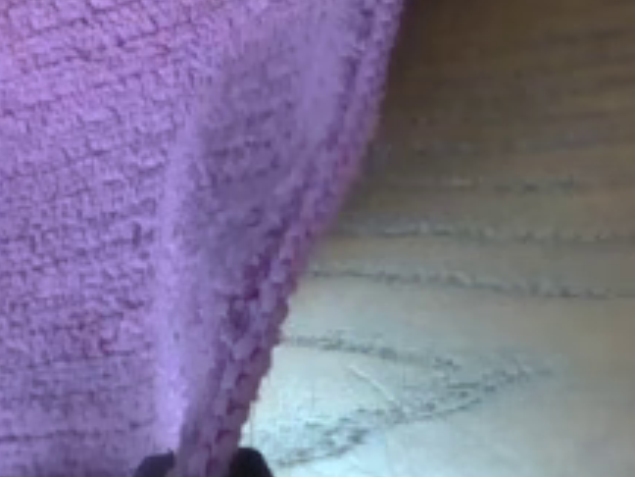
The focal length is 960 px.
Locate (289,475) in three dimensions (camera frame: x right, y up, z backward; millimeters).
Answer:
(-7, -50, -206)

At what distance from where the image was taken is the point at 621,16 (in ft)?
0.55

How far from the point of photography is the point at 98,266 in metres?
0.21

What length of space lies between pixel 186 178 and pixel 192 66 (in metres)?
0.02

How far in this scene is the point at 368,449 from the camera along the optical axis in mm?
200

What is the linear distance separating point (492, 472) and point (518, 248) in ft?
0.15

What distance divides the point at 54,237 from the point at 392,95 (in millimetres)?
81

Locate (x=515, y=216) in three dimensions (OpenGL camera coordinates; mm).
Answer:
(35, 4, -181)

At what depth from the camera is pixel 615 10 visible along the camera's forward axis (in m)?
0.17

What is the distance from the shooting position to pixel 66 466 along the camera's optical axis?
0.22 m

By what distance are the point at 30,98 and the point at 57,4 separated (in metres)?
0.02

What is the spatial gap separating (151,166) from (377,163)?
0.05 metres

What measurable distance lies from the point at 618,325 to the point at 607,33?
52 millimetres

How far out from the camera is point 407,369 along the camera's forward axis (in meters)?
0.19

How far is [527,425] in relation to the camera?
7.44 inches

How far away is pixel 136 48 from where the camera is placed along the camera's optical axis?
0.640 ft

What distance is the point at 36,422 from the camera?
217 millimetres

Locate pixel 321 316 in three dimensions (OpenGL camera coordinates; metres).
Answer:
(0.000, -0.015, -0.196)
